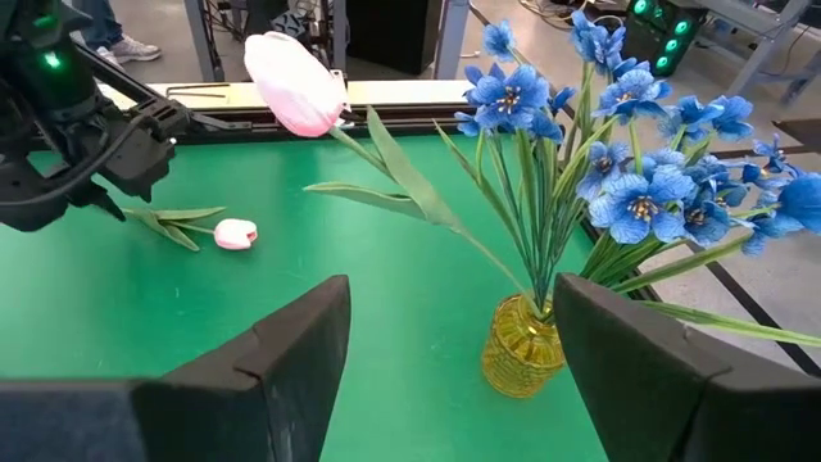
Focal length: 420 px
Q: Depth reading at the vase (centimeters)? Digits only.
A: 32.9
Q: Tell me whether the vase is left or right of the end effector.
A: right
